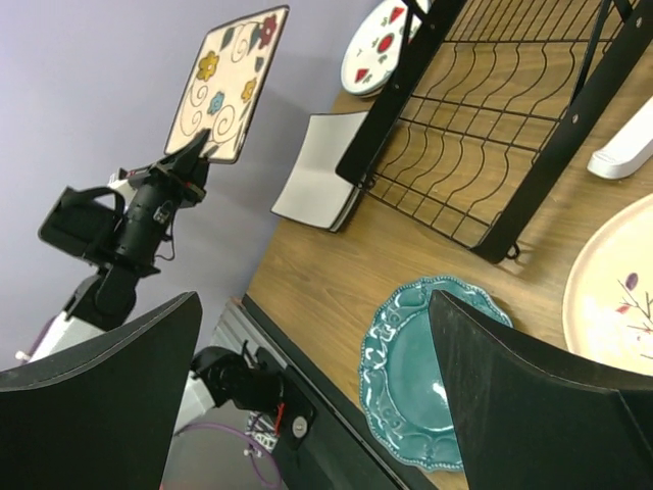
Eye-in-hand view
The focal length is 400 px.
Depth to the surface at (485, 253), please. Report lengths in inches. Its depth is about 15.5 in.
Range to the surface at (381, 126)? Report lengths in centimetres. Depth: 59.9 cm.
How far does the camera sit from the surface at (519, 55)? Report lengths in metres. Somewhere near 0.481 m.
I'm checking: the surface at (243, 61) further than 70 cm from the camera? Nope.
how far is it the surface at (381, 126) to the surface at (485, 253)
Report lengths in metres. I'd say 0.289 m.
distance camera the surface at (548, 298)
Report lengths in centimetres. 38.3 cm.
